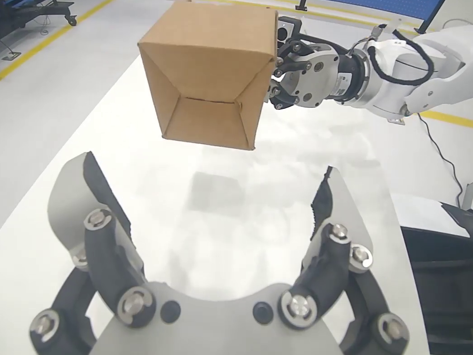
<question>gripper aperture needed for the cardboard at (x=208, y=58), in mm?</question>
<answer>Something like 79 mm.</answer>
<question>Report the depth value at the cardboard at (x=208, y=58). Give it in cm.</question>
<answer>The depth is 12.6 cm.</answer>
